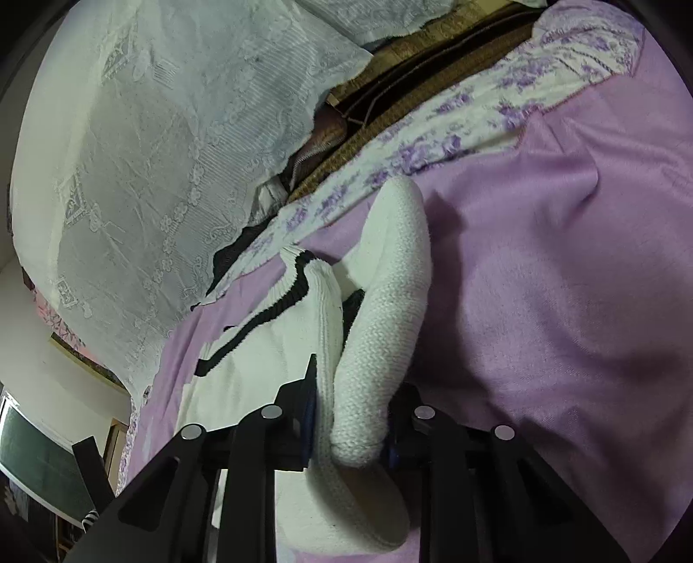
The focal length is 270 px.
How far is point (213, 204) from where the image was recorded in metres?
0.51

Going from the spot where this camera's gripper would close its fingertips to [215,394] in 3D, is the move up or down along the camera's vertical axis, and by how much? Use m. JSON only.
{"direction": "down", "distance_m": 0.070}

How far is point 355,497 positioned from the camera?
8.0 centimetres

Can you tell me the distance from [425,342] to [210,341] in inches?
14.29

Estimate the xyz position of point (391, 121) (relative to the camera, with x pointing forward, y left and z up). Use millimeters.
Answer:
(366, -70, 283)

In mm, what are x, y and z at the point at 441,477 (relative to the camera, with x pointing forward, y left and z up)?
(53, -23, -46)

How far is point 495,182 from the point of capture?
131 mm

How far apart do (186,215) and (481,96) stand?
608 millimetres

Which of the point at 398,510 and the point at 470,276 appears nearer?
the point at 398,510

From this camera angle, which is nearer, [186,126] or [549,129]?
[549,129]

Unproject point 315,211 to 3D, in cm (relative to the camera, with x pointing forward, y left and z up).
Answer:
(29.1, 3.8, 9.5)

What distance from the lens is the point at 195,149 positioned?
1.339 ft

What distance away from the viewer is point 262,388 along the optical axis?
192 mm

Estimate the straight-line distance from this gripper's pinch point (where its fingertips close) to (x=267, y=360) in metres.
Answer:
0.10

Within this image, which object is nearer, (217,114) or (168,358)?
(217,114)

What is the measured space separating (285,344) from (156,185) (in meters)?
0.55

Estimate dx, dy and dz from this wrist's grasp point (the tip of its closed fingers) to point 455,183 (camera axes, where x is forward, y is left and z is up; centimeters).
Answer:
(2.2, -6.8, 10.8)

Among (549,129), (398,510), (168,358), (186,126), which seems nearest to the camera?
(398,510)

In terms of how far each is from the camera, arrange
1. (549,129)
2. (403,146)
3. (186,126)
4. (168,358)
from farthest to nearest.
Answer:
(168,358), (186,126), (403,146), (549,129)

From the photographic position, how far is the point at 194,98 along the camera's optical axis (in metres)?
0.33

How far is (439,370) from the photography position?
0.11 metres

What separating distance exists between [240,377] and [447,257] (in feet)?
0.66

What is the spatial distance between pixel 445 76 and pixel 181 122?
1.599 ft

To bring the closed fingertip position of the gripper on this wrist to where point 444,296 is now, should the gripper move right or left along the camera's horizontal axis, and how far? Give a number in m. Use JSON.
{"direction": "right", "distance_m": 0.044}

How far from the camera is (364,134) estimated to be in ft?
1.27

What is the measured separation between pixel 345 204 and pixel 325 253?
0.170ft

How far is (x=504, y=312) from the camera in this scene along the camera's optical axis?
99mm
